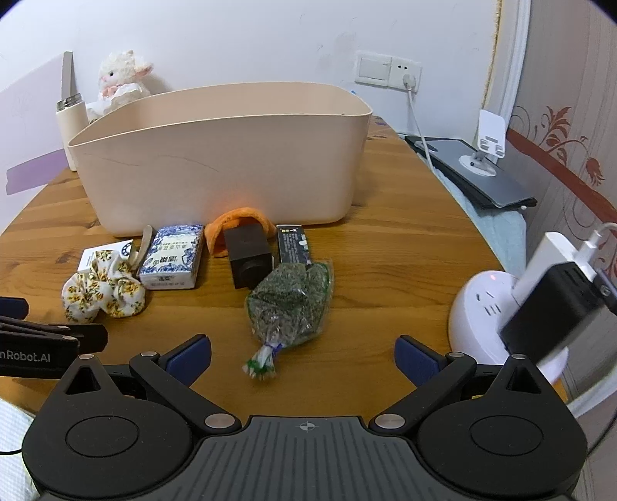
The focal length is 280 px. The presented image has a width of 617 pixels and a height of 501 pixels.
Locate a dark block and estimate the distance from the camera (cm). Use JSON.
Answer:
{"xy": [248, 256], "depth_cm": 21.2}

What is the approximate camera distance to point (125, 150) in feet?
0.62

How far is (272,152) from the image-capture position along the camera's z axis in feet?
0.71

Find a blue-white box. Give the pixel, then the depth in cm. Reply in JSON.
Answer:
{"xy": [171, 256], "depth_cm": 22.1}

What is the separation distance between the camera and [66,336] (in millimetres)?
117

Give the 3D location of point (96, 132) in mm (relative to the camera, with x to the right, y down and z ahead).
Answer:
(-240, -159, 237)

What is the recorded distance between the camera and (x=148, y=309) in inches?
8.24

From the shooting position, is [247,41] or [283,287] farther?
[247,41]

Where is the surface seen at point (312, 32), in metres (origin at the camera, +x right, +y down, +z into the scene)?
(0.018, -0.569, 0.514)

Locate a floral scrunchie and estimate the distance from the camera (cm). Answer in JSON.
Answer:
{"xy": [102, 289], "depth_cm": 18.9}

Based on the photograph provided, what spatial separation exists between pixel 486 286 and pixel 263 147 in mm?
210

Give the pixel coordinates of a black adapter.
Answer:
[554, 311]

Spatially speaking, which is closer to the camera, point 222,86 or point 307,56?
point 222,86

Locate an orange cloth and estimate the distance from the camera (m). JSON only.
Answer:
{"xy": [235, 219], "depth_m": 0.235}

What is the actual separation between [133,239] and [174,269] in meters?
0.11

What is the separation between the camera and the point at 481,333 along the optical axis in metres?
0.17

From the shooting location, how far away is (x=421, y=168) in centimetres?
43.0

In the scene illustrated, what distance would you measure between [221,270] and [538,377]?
23.5 cm

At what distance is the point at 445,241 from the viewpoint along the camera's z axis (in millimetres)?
292

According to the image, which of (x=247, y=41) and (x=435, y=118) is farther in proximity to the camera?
(x=435, y=118)

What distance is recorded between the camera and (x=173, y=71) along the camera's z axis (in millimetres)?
546

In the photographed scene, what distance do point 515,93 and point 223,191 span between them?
2.772 feet

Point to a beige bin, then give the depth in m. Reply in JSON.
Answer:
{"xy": [216, 162], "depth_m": 0.214}
